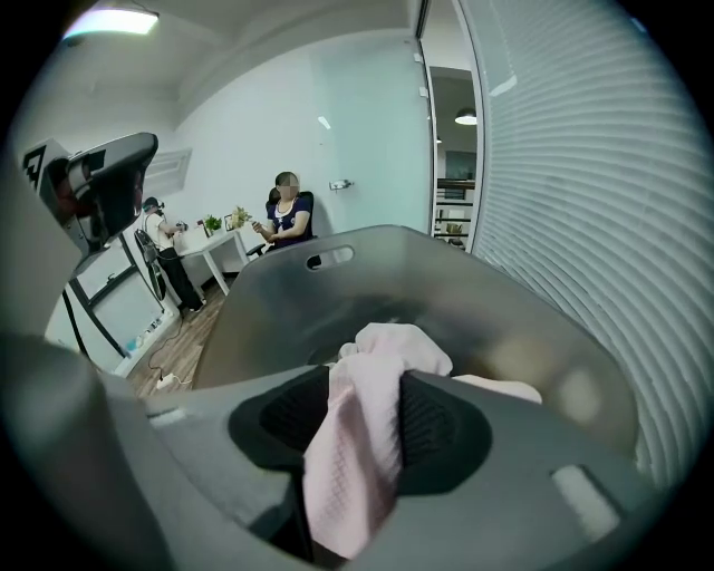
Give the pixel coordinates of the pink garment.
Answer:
(367, 446)

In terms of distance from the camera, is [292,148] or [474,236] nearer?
[474,236]

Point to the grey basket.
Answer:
(334, 291)

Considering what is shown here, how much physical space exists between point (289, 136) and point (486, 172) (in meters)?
1.733

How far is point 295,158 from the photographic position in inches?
54.66

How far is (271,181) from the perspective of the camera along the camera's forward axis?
155.6 centimetres

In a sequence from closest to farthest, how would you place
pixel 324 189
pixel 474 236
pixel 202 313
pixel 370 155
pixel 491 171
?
1. pixel 491 171
2. pixel 474 236
3. pixel 370 155
4. pixel 324 189
5. pixel 202 313

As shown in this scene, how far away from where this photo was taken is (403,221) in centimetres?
159.8

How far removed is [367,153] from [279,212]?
0.971m

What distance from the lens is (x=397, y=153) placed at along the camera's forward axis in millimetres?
1229

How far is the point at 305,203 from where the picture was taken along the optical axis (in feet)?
4.351

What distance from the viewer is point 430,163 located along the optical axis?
121.9 cm

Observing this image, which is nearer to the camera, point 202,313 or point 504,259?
point 504,259

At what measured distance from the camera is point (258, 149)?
1353mm

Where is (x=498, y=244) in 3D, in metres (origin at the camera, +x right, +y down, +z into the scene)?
(0.501, -0.146, 0.479)

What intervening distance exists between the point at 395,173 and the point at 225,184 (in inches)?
80.53

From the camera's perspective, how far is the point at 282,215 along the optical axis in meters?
1.397

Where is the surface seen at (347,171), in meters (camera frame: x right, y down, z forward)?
(-0.077, -1.084, 1.399)

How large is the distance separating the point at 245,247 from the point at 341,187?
168.4 cm
